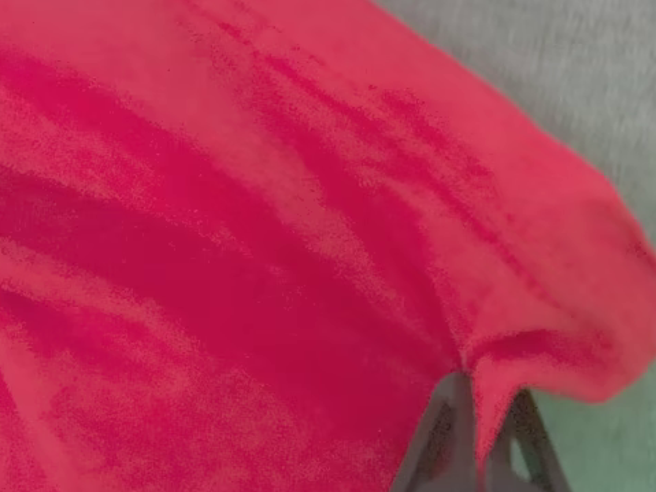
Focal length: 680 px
Q: Quick sanity check: the point at (x=436, y=219) more than 20 cm out from the camera?
A: No.
Q: depth from camera for the point at (x=69, y=451)
A: ~11.5 cm.
Q: Compute the depth of the point at (x=78, y=307) in camera coordinates.
A: ~12.1 cm.
